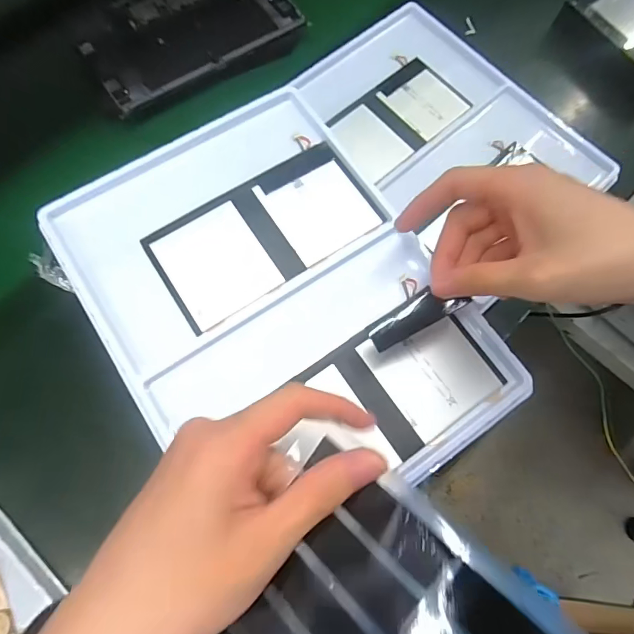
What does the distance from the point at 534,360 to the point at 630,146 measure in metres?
0.67

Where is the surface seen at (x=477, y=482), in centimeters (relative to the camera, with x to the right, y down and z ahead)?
(40.5, 41.9, 107.6)

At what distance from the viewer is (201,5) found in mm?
542

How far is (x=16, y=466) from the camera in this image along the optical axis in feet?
1.22

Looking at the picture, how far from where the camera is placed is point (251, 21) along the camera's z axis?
534mm

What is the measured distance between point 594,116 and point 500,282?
0.46 metres

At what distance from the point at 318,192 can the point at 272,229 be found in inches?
2.02

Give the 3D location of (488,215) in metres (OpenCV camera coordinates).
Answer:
(0.110, -0.065, 0.272)

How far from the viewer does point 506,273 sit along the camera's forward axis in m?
0.24

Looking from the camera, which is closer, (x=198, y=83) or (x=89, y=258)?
(x=89, y=258)

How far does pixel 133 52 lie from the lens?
0.51 m

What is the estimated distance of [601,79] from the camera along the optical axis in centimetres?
54.2

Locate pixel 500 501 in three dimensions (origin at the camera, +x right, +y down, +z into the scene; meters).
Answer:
(0.464, 0.467, 1.077)

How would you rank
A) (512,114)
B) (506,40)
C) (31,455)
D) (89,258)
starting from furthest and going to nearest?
1. (506,40)
2. (512,114)
3. (31,455)
4. (89,258)

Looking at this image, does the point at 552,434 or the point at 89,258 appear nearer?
the point at 89,258

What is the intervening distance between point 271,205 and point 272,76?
282 mm

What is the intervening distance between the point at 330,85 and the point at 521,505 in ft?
3.56

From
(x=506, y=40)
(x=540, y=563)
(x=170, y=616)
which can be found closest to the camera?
(x=170, y=616)

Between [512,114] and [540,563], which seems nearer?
[512,114]

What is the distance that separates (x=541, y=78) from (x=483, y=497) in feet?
3.06

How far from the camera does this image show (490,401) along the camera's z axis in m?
0.31

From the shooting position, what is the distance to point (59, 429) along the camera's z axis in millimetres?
380

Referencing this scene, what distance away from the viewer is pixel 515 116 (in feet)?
1.59
